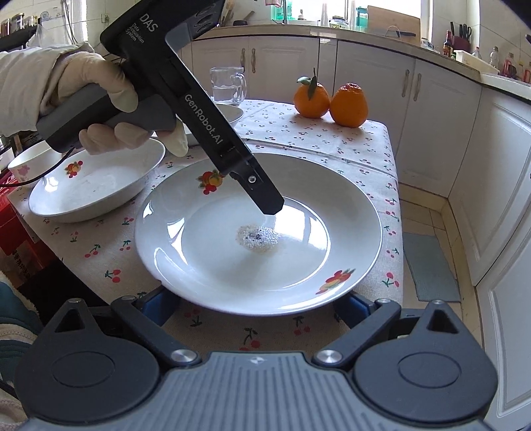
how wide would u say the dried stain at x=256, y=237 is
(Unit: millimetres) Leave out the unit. 32
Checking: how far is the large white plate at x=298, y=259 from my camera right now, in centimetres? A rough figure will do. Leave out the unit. 17
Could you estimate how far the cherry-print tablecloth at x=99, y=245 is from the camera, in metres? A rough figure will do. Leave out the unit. 0.18
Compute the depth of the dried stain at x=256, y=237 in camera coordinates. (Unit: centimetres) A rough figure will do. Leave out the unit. 19
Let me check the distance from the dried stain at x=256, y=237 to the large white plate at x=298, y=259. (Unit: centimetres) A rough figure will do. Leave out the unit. 4
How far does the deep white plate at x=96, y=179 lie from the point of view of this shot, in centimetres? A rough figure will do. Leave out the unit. 26
